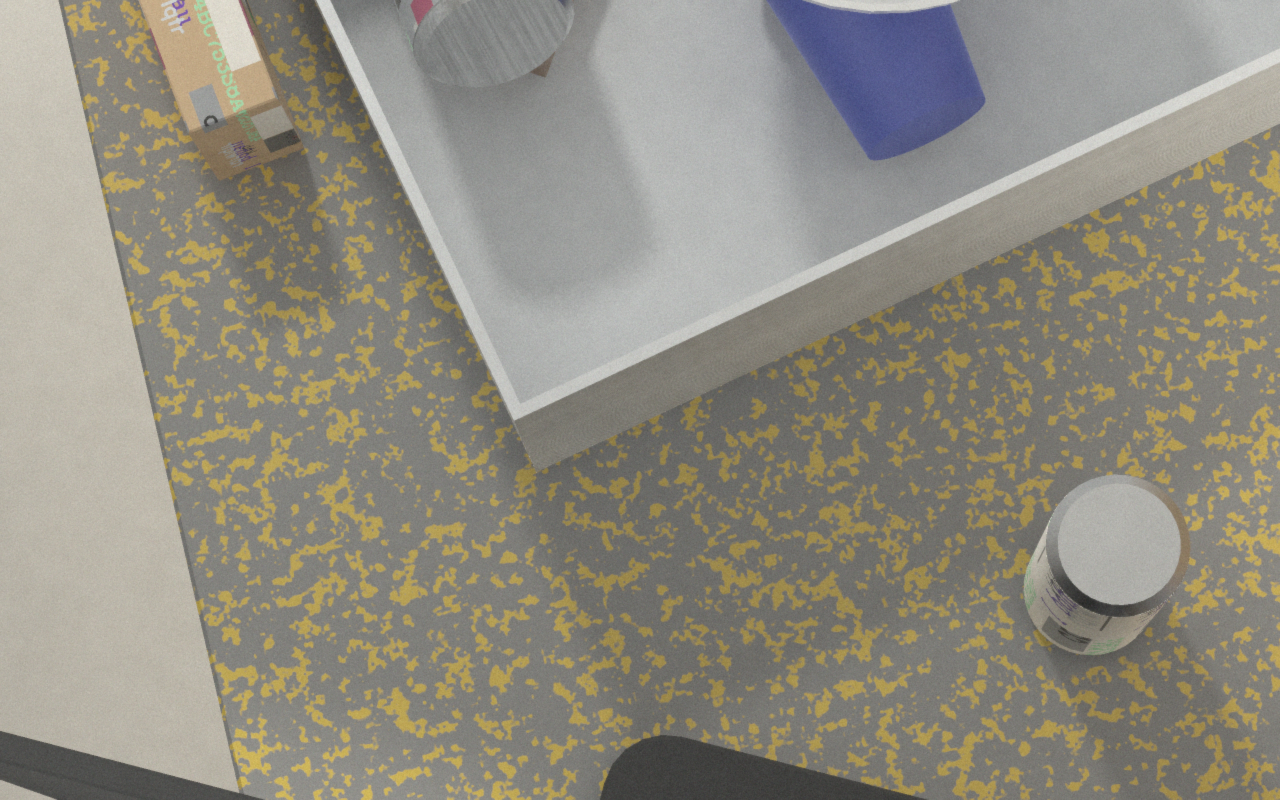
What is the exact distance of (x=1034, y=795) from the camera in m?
1.422

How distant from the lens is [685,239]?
1466 millimetres

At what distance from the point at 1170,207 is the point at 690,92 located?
0.669 ft

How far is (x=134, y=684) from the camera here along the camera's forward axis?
2.106 meters

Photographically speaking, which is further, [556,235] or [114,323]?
[114,323]

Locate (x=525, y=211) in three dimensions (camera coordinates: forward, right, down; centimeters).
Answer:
(147.1, -4.7, -7.8)

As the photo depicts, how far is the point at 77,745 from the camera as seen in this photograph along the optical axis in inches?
82.72

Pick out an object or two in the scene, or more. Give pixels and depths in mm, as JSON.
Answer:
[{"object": "can", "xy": [1106, 564], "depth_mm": 1303}]

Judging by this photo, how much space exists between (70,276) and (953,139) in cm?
83.3

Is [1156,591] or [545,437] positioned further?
[545,437]

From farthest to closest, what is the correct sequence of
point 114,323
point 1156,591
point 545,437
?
point 114,323, point 545,437, point 1156,591

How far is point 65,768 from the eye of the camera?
3.173 ft

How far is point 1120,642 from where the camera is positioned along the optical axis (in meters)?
1.396

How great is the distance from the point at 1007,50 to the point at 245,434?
1.158 feet

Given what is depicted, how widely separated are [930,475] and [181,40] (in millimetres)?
349

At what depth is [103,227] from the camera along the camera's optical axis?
2.158 meters

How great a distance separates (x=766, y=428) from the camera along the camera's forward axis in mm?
1454

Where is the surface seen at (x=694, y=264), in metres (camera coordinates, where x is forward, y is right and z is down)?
(1.464, 0.022, -0.056)
